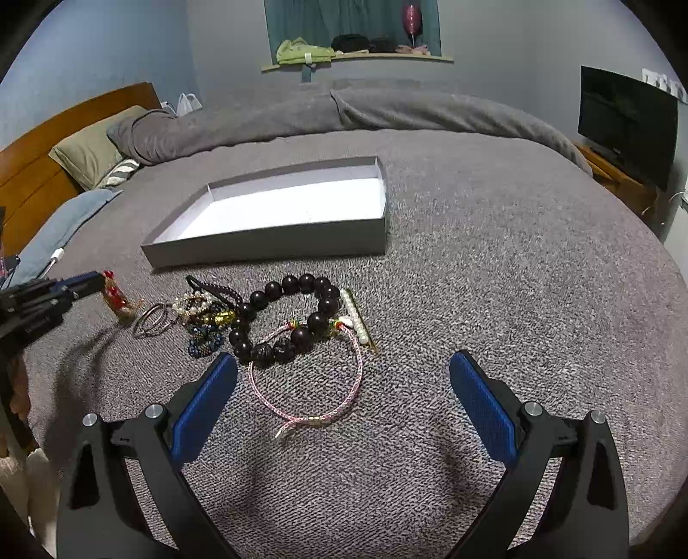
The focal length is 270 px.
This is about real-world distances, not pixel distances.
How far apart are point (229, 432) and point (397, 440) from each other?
0.101 metres

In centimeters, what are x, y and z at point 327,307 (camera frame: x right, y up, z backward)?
(-1.0, -1.7, -18.2)

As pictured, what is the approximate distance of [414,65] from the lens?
5.164 feet

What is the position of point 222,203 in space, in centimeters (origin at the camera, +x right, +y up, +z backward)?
(-19.7, 13.1, -39.5)

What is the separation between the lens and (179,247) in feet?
0.818

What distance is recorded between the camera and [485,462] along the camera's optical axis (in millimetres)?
106

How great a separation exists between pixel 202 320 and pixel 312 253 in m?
0.115

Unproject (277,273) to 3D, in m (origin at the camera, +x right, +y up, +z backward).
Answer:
(-0.058, 0.008, -0.236)

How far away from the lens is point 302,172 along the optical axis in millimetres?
374

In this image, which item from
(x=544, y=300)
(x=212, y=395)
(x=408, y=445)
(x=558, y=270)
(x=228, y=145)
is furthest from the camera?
(x=228, y=145)

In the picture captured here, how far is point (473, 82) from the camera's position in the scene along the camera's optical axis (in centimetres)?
156.6

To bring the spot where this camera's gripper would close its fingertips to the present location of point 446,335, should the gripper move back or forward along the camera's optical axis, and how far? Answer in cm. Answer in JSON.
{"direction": "forward", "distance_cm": 3.4}

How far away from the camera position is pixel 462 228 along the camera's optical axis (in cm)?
25.3

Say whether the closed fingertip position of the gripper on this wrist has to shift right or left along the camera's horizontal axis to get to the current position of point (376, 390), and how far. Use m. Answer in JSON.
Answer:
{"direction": "right", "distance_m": 0.020}

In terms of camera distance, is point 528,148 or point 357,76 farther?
point 357,76

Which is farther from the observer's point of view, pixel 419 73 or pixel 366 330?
pixel 419 73

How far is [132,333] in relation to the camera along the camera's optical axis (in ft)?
0.651

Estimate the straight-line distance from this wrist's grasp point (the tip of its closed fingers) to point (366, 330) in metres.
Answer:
0.048

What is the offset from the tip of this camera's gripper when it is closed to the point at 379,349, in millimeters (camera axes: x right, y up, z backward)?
(23, -6, -34)

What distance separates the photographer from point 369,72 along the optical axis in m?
1.676

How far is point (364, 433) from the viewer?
5.19 inches

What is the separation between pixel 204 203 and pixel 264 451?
396mm

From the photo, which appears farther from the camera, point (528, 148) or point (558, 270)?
point (528, 148)

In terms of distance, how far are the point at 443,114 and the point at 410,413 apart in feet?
2.472

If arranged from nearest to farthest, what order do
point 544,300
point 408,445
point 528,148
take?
point 408,445
point 544,300
point 528,148

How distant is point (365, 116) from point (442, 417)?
74.1cm

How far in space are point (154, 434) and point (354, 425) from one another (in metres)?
0.111
